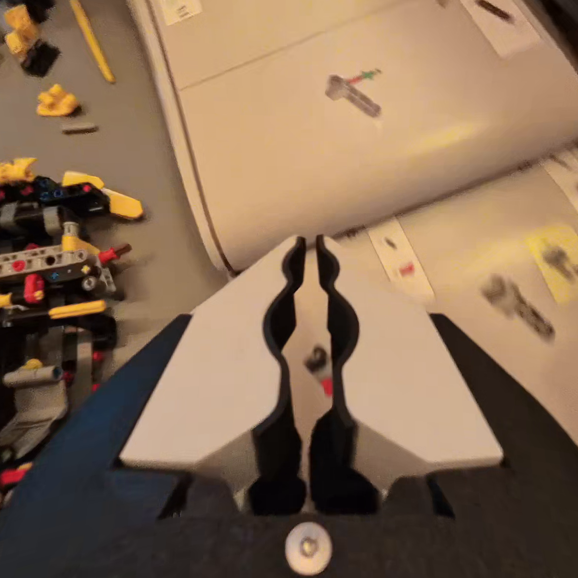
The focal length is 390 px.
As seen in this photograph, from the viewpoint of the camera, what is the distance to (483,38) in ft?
0.61

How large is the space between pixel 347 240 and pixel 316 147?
0.05m

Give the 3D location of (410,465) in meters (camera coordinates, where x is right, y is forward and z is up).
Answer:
(0.020, 0.063, -0.029)

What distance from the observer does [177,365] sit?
84 mm

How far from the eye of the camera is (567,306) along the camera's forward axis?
0.17 metres

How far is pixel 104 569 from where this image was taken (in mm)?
50

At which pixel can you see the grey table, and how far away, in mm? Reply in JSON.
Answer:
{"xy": [133, 148], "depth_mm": 246}

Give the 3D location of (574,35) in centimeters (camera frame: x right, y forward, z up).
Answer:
(16.4, 20.6, 14.4)

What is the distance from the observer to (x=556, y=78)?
0.18 m

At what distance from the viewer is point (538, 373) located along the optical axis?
0.17 metres

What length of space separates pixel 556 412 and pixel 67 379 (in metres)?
0.23

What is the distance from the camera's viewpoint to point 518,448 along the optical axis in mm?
63

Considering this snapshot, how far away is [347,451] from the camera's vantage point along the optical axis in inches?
2.88
